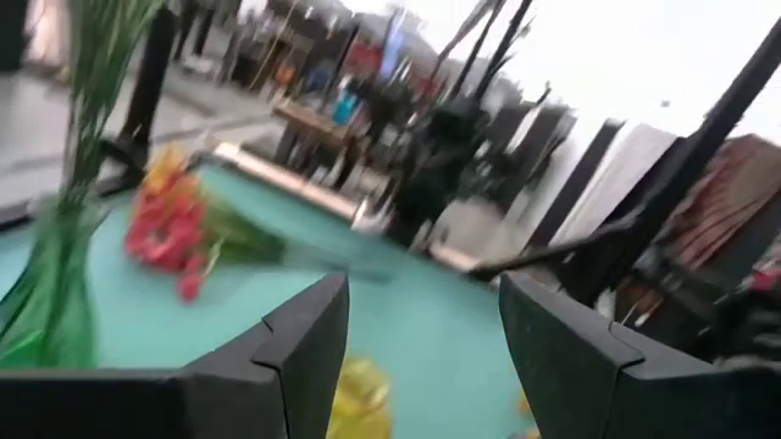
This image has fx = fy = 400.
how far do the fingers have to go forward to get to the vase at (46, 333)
11.3 cm

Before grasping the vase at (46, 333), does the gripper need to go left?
yes

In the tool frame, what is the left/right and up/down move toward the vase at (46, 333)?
left 23.1 cm, down 9.7 cm

